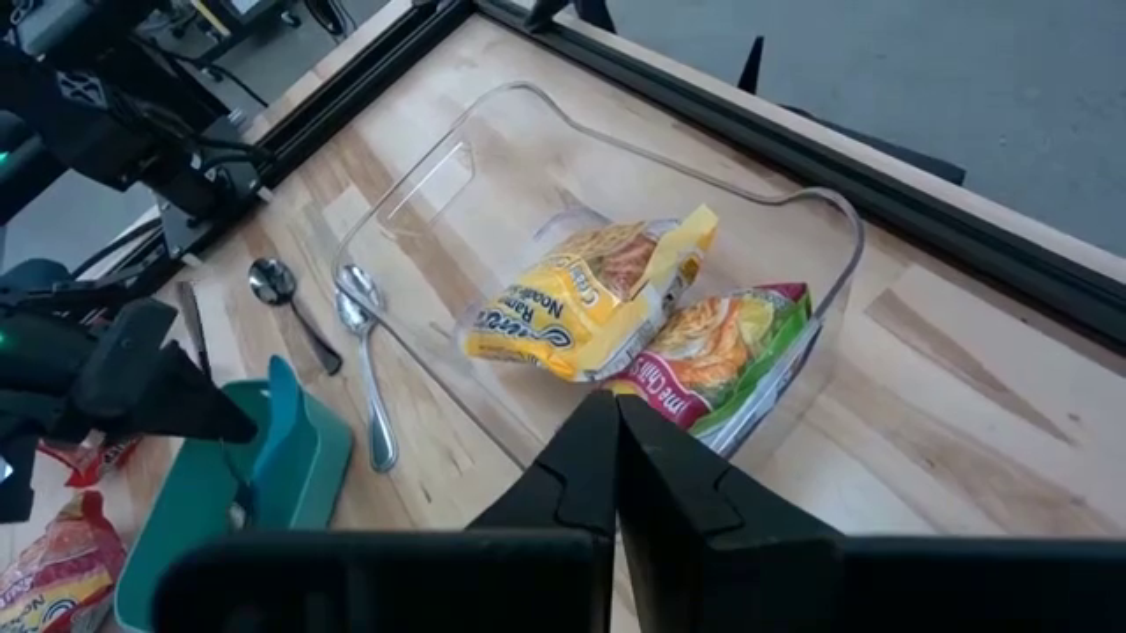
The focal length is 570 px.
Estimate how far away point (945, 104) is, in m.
1.32
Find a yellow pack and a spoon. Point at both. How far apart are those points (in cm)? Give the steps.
Yellow pack: at (581, 313), depth ≈ 27.7 cm
Spoon: at (358, 317), depth ≈ 45.5 cm
Difference across the image ≈ 17.2 cm
Depth difference = 45.5 - 27.7 = 17.8 cm
Straight-line distance = sqrt(difference across the image^2 + depth difference^2) = sqrt(17.2^2 + 17.8^2) = 24.8 cm
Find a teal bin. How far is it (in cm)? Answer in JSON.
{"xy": [307, 451], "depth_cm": 37.9}
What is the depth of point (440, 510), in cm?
35.2
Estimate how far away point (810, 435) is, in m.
0.29
